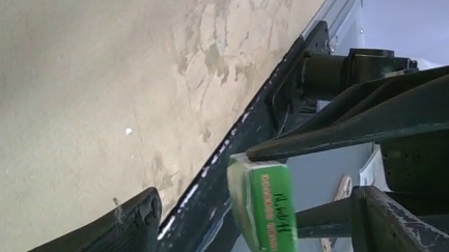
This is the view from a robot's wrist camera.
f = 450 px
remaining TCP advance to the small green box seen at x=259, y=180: 10 millimeters
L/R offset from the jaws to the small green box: left 2 millimeters
